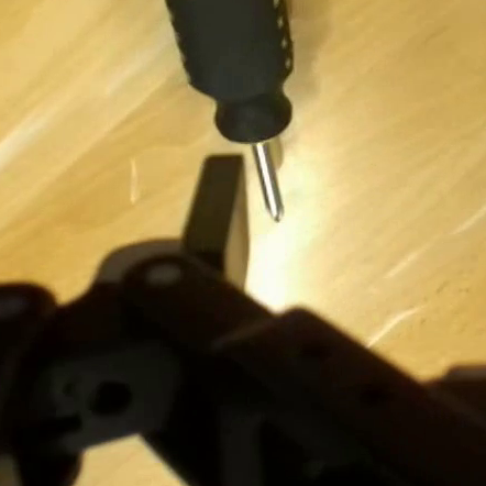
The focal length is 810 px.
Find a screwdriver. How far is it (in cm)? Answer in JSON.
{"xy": [228, 24], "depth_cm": 25.1}
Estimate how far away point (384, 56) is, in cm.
30.4
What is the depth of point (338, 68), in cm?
30.6
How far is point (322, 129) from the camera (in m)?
0.32
